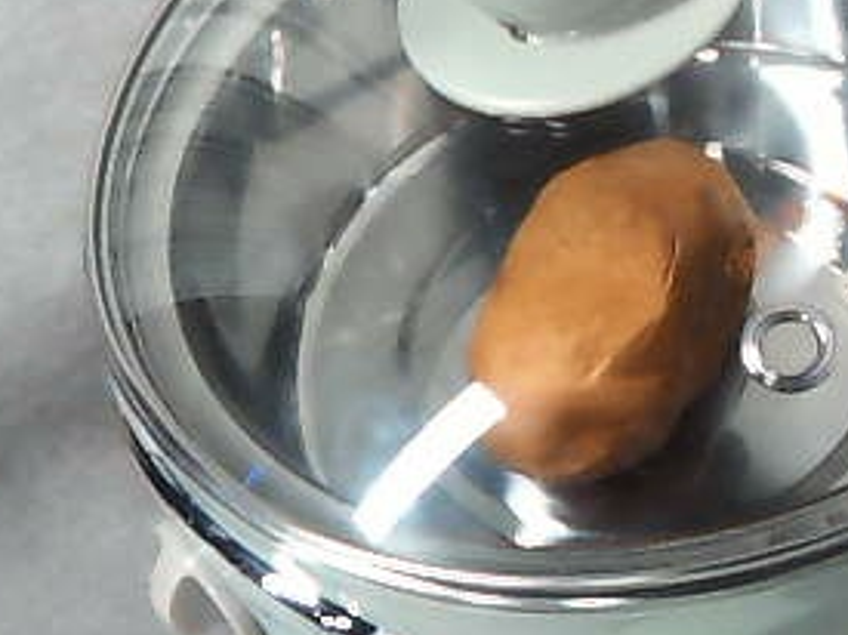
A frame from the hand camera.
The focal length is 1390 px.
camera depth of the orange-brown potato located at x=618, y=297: 32 centimeters
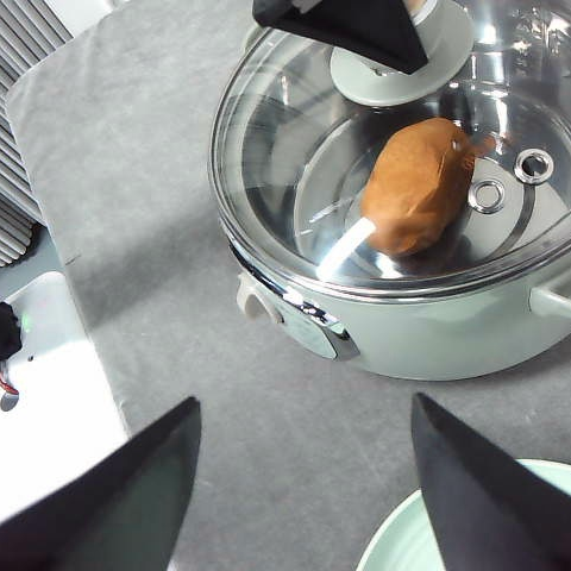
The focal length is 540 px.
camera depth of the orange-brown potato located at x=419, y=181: 31 centimeters
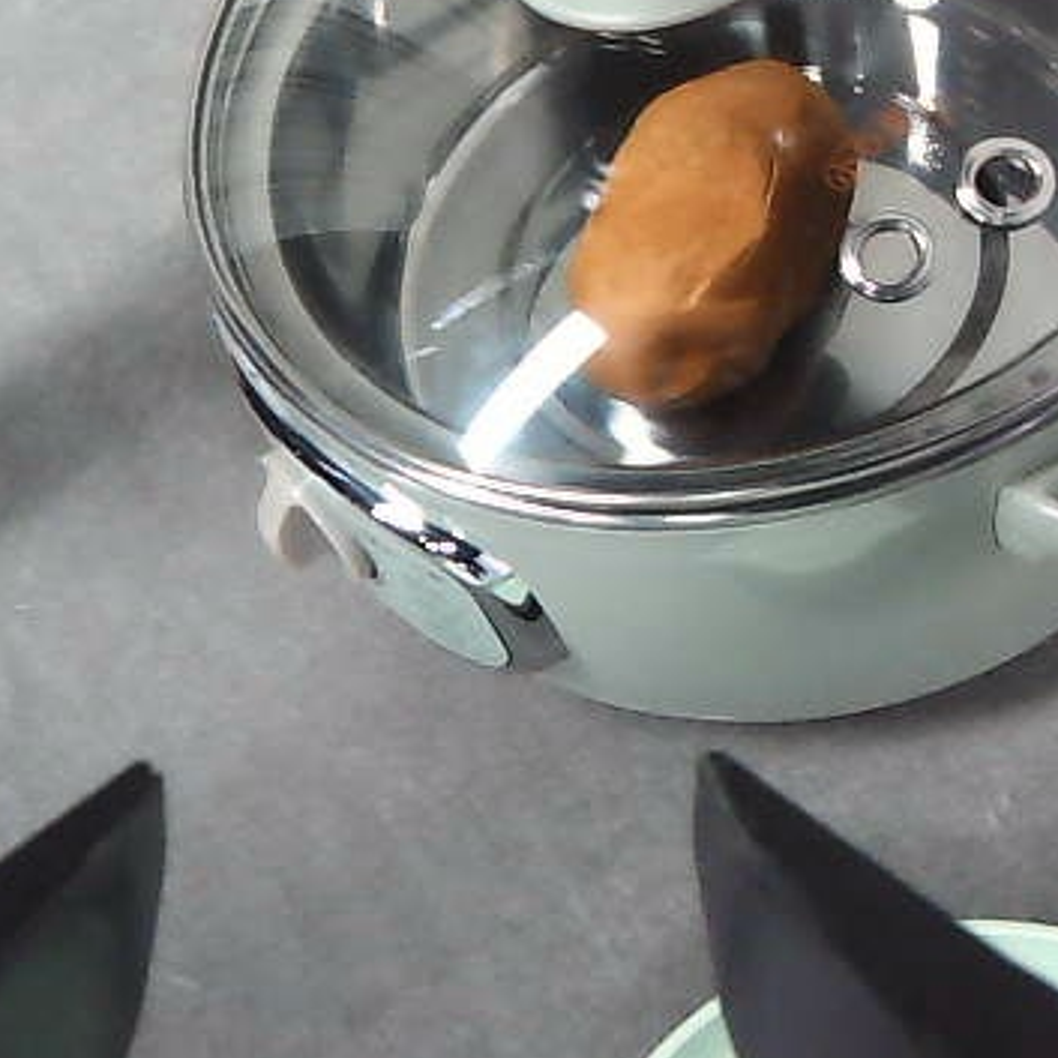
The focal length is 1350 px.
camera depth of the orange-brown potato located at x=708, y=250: 31 centimeters
